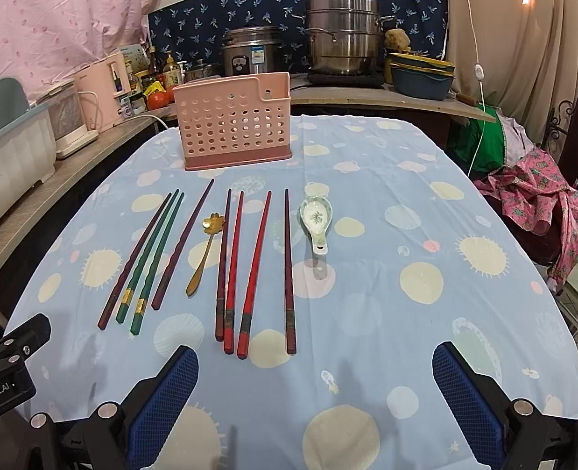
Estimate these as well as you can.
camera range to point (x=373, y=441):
14.5 cm.
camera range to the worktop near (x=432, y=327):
21.1 cm.
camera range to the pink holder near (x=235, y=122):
43.1 cm.
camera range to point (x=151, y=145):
61.0 cm.
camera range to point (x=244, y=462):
14.1 cm.
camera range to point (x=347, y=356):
19.9 cm.
